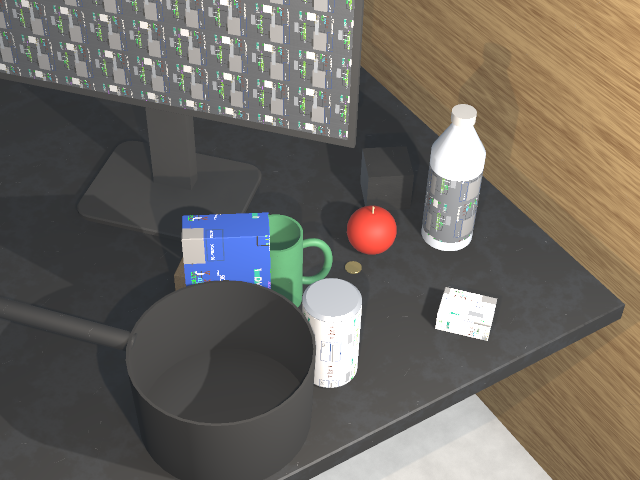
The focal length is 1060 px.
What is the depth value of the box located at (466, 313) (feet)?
roughly 4.2ft
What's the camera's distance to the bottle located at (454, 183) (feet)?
roughly 4.3ft
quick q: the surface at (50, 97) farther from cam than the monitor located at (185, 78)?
yes
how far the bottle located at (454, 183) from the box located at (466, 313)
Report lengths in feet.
roughly 0.5ft
